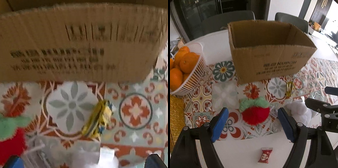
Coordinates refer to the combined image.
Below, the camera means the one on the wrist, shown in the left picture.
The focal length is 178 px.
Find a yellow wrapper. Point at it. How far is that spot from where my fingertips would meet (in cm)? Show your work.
Where the fingertips would meet: at (84, 157), depth ~ 12.9 cm
Yellow wrapper: at (97, 118), depth ~ 22.8 cm
Ahead = object depth - fingertip depth = 22.8 - 12.9 = 9.9 cm
Right of the fingertips ~ 1.7 cm
Down from the fingertips ~ -2.3 cm
Distance = sqrt(ahead**2 + right**2 + down**2) = sqrt(9.9**2 + 1.7**2 + (-2.3)**2) = 10.3 cm
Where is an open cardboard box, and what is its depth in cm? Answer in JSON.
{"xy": [68, 48], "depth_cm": 17.0}
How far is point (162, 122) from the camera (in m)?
0.241
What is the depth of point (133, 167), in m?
0.205
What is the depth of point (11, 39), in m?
0.154
